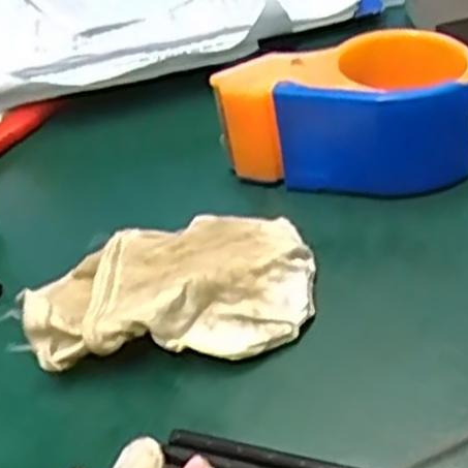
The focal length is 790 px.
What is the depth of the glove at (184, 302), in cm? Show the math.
Edge pixels: (19, 298), (315, 279)
Real size ≈ 14.3 cm
Size in pixels = √((315 - 19)² + (298 - 279)²) = 297 px
Distance from the camera = focal length × real size / size in pixels = 790 × 14.3 / 297 = 38.0 cm
